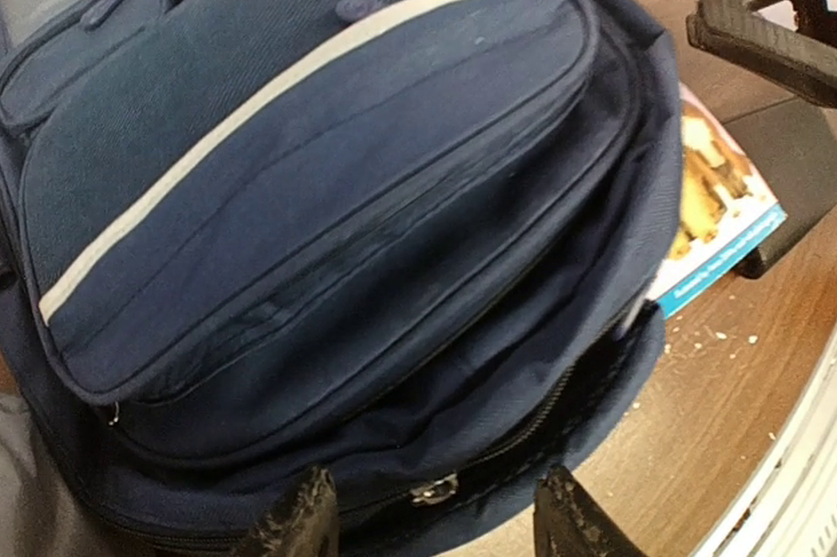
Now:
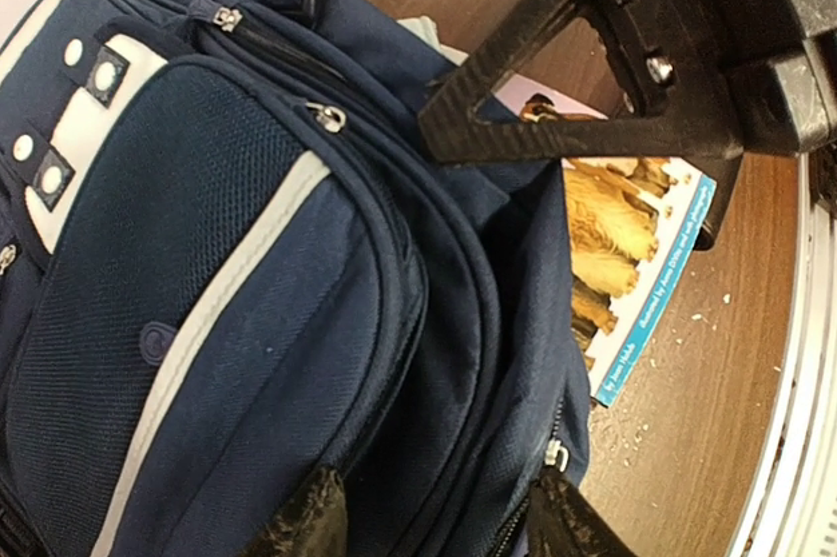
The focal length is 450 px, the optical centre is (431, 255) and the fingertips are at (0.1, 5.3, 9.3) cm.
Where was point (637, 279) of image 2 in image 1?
[687, 252]
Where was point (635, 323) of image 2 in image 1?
[671, 289]
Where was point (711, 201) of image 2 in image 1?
[776, 229]
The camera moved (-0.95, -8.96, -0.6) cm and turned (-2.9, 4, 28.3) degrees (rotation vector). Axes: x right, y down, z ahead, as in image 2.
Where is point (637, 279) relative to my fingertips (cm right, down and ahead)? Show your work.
Match in image 1: (687, 252)
Lens distortion: too large to triangulate
Depth ≈ 23.4 cm
Right of the camera ≈ 11.5 cm
Down from the camera ≈ 1.4 cm
Offset = (right, down, depth) − fingertips = (11.5, 1.4, 23.4) − (0.1, 5.3, 9.3) = (11.4, -3.9, 14.1) cm
Would closing now pinch that exact spot? no
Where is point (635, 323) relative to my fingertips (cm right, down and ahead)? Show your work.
Match in image 1: (671, 289)
Lens distortion: too large to triangulate
Depth ≈ 23.0 cm
Right of the camera ≈ 11.3 cm
Down from the camera ≈ 3.8 cm
Offset = (right, down, depth) − fingertips = (11.3, 3.8, 23.0) − (0.1, 5.3, 9.3) = (11.2, -1.5, 13.7) cm
Would closing now pinch that exact spot? no
